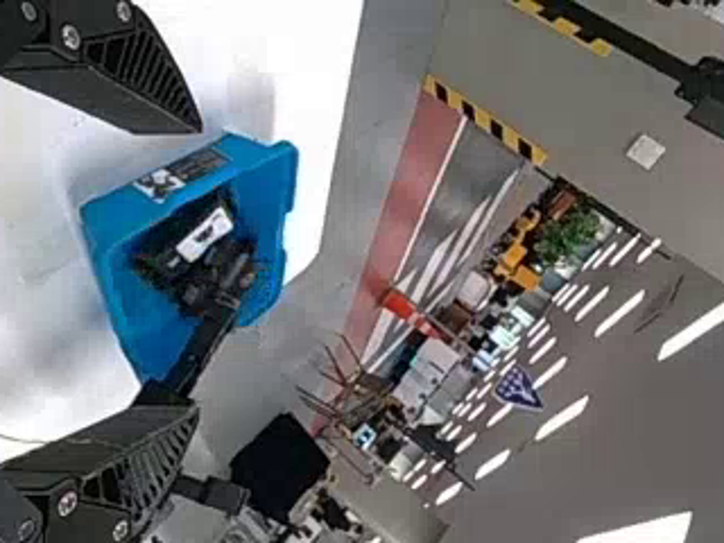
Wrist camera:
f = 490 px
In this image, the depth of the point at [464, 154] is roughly 4.4 meters.
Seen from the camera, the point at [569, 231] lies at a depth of 10.6 meters.
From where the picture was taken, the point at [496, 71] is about 2.4 meters away.
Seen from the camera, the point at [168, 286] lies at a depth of 0.6 meters.
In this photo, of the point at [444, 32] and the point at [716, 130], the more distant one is the point at [444, 32].
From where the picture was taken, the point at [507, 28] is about 2.3 meters away.
